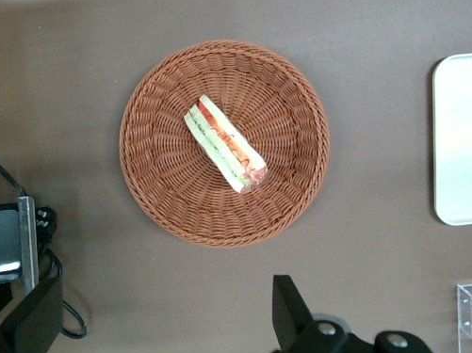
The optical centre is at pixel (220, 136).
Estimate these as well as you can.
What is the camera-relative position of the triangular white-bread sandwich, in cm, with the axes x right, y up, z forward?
(0.8, -1.0, 47.5)
